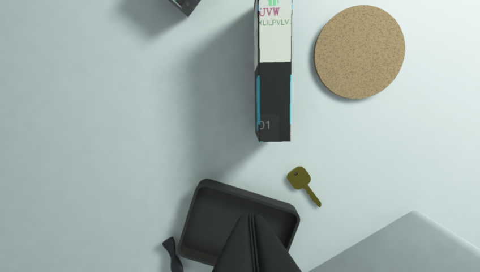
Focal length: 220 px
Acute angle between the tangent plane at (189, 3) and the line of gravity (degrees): 0
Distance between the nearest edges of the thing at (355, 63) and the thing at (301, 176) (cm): 8.0
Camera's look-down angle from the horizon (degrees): 81
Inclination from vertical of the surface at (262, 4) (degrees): 90
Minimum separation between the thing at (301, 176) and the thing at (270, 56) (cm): 4.2
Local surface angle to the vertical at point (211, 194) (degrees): 90
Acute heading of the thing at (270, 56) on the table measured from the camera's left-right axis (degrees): 89
